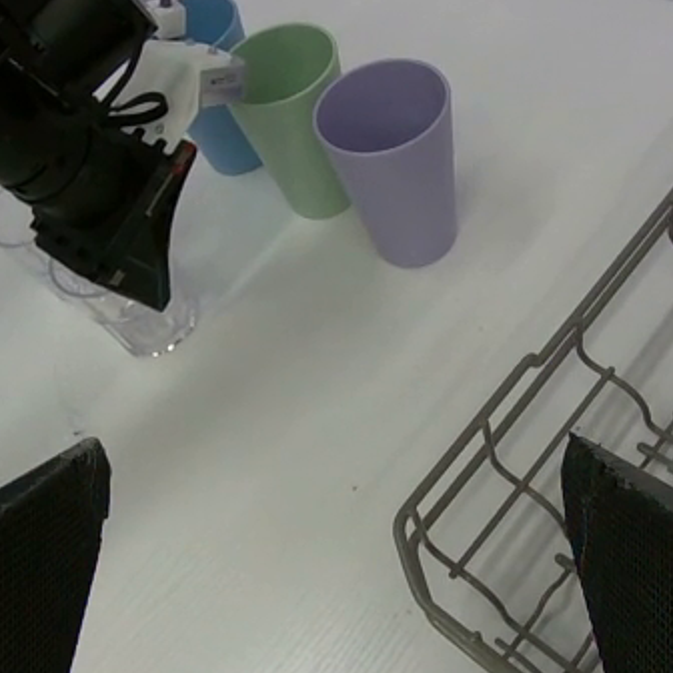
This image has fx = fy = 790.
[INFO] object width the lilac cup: 7.6 cm
